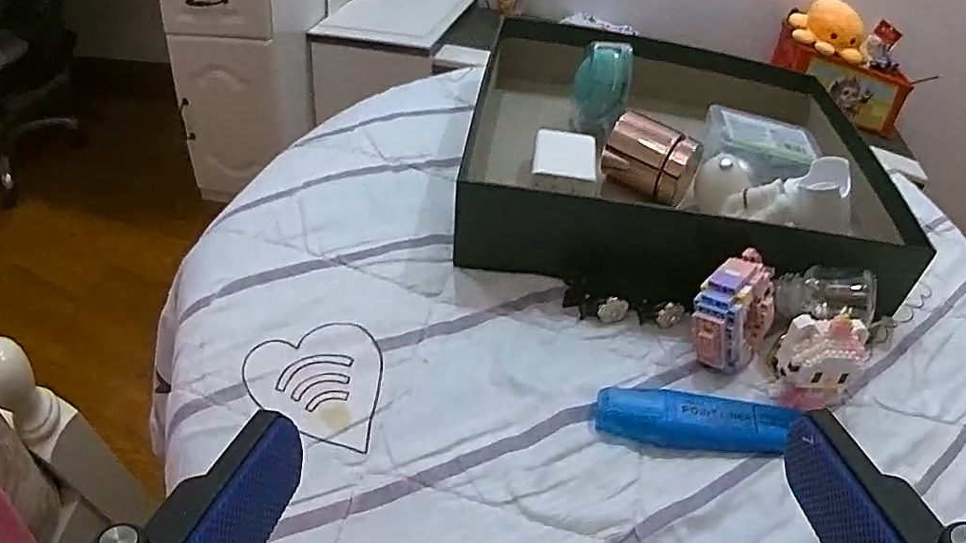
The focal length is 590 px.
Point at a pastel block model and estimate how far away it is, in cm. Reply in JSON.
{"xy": [727, 320], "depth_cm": 25.8}
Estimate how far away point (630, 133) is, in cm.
34.8
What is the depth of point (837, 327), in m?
0.243
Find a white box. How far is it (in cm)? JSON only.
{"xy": [562, 160], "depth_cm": 35.4}
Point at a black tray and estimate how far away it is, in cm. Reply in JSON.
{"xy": [674, 239], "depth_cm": 28.9}
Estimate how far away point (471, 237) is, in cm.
29.5
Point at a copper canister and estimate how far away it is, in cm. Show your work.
Position in the image: (651, 165)
Opposite edges: (610, 138), (693, 179)
Span in pixels = √((693 − 610)² + (179 − 138)²) = 93 px
True span ≈ 5.5 cm
Distance from the camera = focal length × true span / span in pixels = 590 × 5.5 / 93 = 34.9 cm
